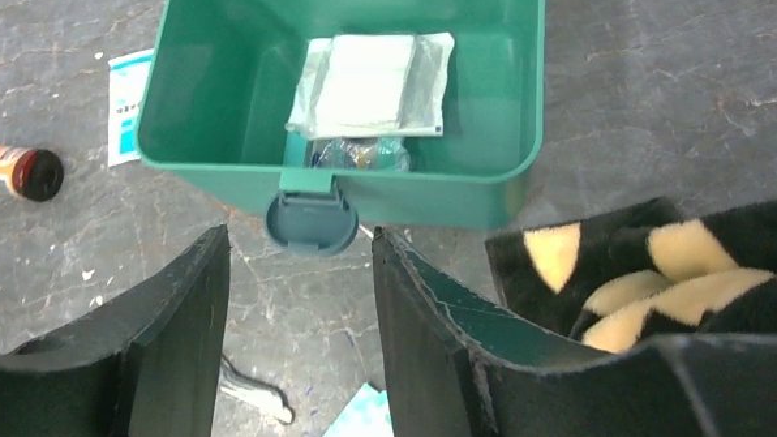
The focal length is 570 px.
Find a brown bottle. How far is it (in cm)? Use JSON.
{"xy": [11, 171], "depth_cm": 45.0}
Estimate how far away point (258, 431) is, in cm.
37.0
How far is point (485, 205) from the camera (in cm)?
29.4
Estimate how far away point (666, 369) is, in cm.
3.3
